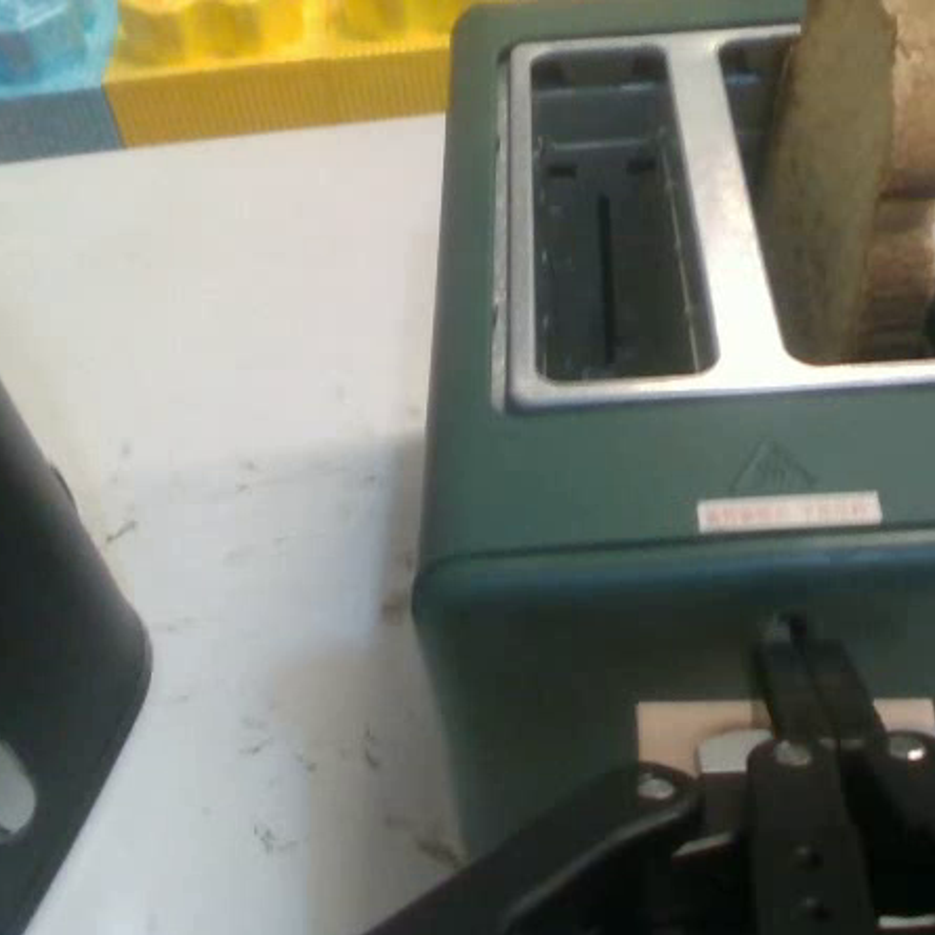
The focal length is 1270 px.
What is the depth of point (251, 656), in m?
0.399
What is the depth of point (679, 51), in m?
0.326
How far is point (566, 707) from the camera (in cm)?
22.9
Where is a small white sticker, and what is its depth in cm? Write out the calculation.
Position in the image: (793, 509)
Endpoints: (698, 517), (878, 507)
Size in pixels = √((878 - 698)² + (517 - 507)²) = 180 px
True size ≈ 3.0 cm
Distance from the camera = focal length · true size / size in pixels = 1270 · 3.0 / 180 = 21.2 cm
